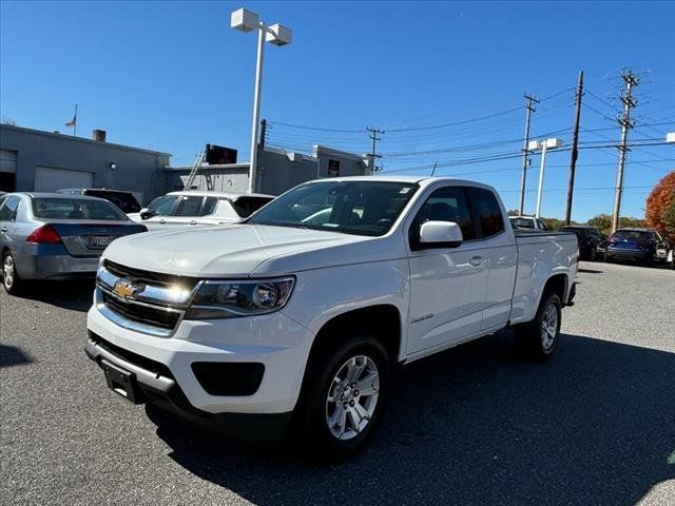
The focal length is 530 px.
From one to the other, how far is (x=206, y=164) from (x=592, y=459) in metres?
25.4

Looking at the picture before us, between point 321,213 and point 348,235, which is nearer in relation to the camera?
point 348,235

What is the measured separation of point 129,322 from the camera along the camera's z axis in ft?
10.3

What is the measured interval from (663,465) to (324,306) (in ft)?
8.35

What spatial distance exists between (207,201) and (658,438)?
28.1ft

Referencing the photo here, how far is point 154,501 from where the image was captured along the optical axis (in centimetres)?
281

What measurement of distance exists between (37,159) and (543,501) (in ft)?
89.3

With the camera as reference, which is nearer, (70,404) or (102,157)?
(70,404)

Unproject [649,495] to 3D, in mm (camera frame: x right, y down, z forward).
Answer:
(1835, 1431, 3127)

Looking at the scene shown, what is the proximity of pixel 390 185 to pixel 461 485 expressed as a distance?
7.47 feet

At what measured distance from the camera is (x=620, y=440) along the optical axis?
3887mm

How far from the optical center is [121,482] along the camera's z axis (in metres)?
2.97

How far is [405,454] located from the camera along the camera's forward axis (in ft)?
11.4

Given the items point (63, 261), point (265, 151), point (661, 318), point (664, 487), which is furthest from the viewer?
point (265, 151)

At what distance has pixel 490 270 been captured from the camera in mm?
4652

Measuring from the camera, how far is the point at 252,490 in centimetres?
295

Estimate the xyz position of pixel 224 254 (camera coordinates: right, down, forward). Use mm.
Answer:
(-626, 9, 2932)

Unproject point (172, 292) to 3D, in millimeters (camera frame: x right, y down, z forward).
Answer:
(-899, 216, 2895)

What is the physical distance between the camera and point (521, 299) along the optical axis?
17.4ft

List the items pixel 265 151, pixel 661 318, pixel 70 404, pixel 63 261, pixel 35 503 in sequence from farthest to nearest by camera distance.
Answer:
pixel 265 151 > pixel 661 318 > pixel 63 261 > pixel 70 404 > pixel 35 503

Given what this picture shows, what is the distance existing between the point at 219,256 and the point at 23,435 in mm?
1908

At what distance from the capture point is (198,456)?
3311mm

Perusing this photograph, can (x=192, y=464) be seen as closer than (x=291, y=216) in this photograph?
Yes
